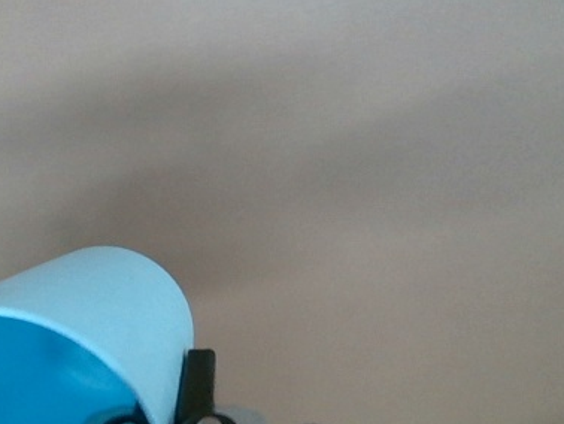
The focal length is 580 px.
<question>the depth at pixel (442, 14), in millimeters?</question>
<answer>300</answer>
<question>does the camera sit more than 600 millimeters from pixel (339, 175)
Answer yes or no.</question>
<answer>No.</answer>
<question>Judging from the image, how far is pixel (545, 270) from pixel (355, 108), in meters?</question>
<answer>0.149</answer>
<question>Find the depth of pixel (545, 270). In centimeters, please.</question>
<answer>35.4</answer>
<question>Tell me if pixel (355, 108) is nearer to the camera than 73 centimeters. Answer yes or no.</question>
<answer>Yes.</answer>
